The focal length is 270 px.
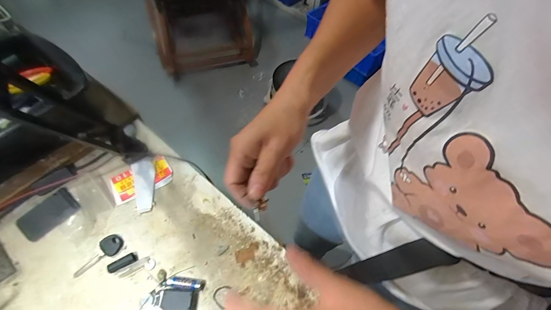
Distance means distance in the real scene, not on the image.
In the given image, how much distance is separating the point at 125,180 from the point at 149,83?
1.737m

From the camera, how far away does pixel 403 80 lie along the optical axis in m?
0.209

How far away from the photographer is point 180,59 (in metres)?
1.572

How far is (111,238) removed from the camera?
43.3 cm

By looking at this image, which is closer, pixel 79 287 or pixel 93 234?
pixel 79 287

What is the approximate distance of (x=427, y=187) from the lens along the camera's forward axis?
0.216 m

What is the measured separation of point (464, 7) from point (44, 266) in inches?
23.09

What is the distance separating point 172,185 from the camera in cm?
49.7

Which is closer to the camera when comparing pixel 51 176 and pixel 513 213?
pixel 513 213

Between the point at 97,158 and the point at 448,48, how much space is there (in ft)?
1.836

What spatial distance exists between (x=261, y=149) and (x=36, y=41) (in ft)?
1.804

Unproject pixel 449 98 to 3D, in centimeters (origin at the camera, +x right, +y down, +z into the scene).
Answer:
(11.5, -3.7, 18.1)

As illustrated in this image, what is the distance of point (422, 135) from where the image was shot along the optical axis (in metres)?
0.201

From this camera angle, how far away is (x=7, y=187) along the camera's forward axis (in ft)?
1.481

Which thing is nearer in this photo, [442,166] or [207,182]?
[442,166]

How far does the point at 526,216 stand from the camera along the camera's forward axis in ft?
0.517

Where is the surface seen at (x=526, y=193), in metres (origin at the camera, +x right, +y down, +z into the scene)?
(0.142, 0.022, 0.156)

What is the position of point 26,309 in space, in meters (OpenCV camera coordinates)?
(-0.346, 0.215, 0.382)

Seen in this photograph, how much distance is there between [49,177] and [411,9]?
58.0 cm

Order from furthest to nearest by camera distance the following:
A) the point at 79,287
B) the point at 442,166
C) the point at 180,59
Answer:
the point at 180,59, the point at 79,287, the point at 442,166

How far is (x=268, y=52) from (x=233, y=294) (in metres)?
1.671

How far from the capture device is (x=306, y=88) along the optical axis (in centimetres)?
25.5

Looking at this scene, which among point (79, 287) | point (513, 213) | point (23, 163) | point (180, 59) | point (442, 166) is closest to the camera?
point (513, 213)
